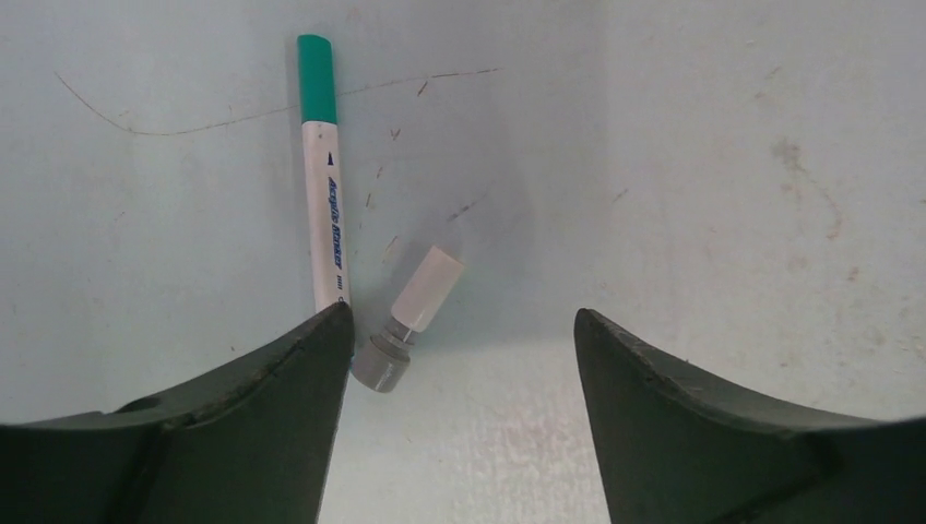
Depth reading at the white marker seen at [317, 62]? Tell me briefly.
About 6.5in from the camera.

Can you confirm the white marker seen at [317, 62] lies to the right of the end effector?
No

